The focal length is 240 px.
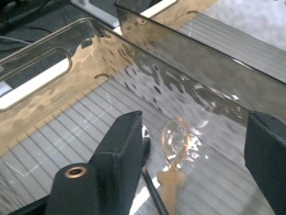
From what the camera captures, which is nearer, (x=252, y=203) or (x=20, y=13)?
(x=252, y=203)

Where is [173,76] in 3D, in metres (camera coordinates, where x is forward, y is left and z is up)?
(0.201, -0.026, 0.026)

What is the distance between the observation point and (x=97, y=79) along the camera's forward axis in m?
0.295

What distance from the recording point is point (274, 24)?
0.959 ft

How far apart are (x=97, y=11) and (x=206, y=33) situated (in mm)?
1392

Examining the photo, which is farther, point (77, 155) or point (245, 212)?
point (77, 155)

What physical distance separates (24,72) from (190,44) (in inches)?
6.12

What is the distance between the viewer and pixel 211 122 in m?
0.201

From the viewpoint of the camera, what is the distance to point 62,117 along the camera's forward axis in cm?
26.5

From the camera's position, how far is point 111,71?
0.945 ft

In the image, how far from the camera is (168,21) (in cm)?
34.4

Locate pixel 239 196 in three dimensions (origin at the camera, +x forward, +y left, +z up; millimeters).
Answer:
(194, -83, -77)

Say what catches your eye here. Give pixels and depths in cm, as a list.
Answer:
- spoon (173, 142): 23.3 cm
- ribbed bin floor (50, 147): 24.3 cm

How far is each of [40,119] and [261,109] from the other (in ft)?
0.726

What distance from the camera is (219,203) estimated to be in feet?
0.633

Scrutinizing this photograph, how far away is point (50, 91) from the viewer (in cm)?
26.4

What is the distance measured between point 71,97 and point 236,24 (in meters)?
0.250

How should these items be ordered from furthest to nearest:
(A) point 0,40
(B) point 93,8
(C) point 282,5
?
(B) point 93,8
(A) point 0,40
(C) point 282,5
